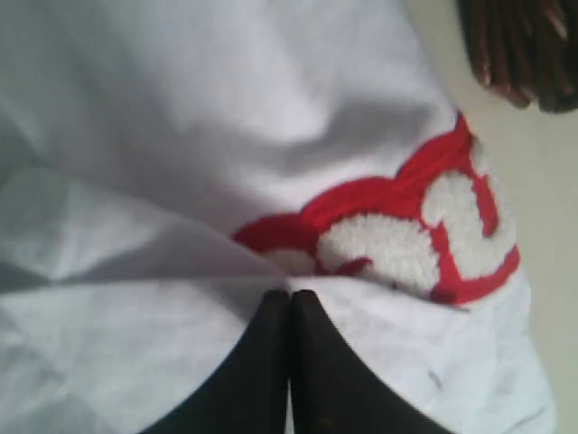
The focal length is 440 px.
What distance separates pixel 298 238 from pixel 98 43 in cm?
7.9

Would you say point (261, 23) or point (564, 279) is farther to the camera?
point (564, 279)

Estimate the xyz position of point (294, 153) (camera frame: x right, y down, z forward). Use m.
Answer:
(0.002, -0.015, 0.140)

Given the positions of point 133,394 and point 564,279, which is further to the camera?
point 564,279

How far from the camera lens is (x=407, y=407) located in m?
0.07

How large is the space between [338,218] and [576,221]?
0.18m

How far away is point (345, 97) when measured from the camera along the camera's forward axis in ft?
0.48

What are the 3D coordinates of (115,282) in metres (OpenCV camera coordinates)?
(-0.046, 0.022, 0.121)

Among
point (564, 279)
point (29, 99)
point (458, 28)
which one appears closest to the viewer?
point (29, 99)

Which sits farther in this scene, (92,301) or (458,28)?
(458,28)

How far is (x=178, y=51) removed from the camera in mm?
128

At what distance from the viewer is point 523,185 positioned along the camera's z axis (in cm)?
22.5

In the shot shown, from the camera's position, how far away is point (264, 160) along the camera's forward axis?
13.8 cm

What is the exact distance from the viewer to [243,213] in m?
0.14

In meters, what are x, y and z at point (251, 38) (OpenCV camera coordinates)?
(-0.011, -0.049, 0.134)

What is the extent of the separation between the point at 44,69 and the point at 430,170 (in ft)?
0.39

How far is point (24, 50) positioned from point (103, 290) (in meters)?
0.07

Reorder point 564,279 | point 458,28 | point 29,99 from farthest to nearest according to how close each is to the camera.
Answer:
point 564,279
point 458,28
point 29,99

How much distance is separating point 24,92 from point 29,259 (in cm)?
4.3

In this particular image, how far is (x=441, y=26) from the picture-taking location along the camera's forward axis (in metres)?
0.18

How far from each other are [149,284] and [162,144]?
0.04 meters

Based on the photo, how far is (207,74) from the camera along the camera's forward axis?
13.2 centimetres

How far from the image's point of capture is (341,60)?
14.6cm
